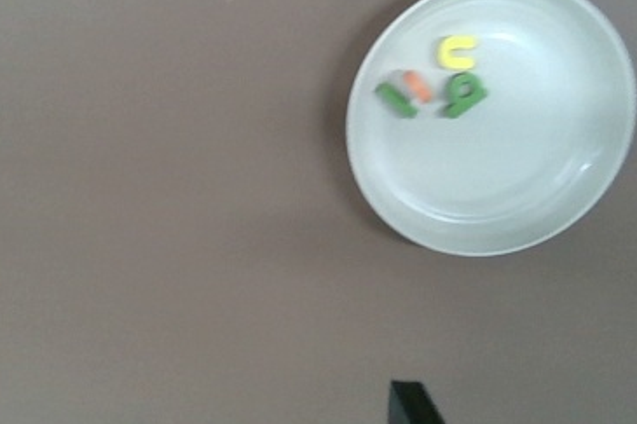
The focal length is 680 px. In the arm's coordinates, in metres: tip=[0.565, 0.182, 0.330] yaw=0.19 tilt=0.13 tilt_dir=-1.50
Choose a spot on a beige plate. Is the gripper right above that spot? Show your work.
Beige plate: at (493, 114)
Where the gripper would land: (227, 118)
Error right in the image: about 0.190 m
Error up in the image: about 0.004 m
Image right, in the arm's axes = (cos(yaw), sin(yaw)) = (cos(0.19), sin(0.19)) = (0.982, 0.189)
Image up, in the arm's axes = (-sin(yaw), cos(yaw)) = (-0.189, 0.982)
Move = error right * image right + error up * image up = 0.190 * (0.982, 0.189) + 0.004 * (-0.189, 0.982) = (0.186, 0.040) m
Goal = tip + move = (0.565, 0.182) + (0.186, 0.040) = (0.751, 0.222) m
Distance to move = sqrt(0.186^2 + 0.040^2) = 0.190 m
Lined up (within 0.02 m)? 0.190 >= 0.02, so no
